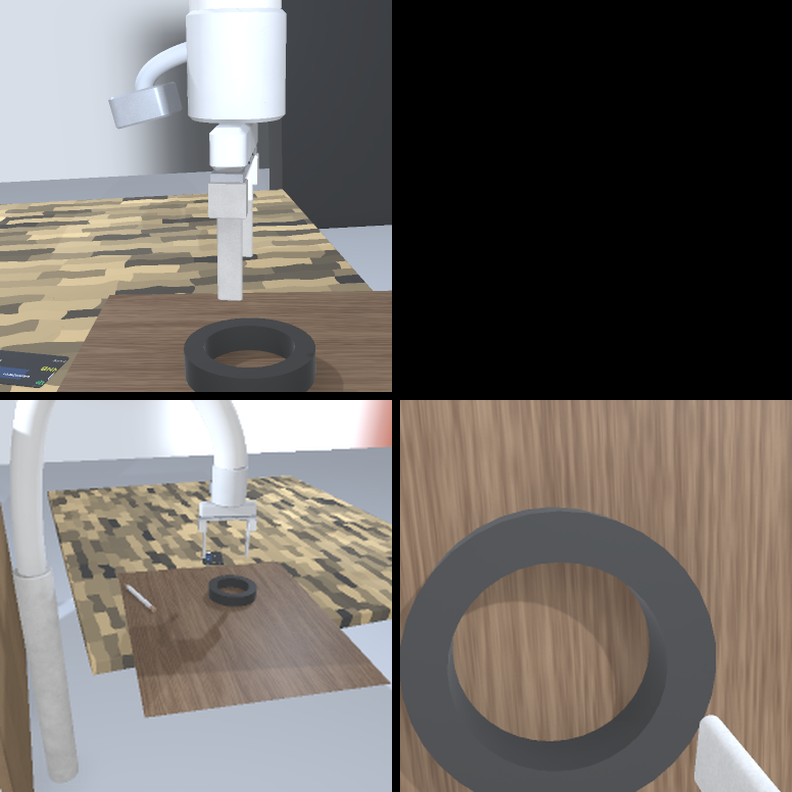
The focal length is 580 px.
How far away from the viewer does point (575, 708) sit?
23.0cm

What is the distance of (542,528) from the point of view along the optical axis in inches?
7.45

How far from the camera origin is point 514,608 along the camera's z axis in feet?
0.714

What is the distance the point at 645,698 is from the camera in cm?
22.2

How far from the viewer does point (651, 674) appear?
0.223m
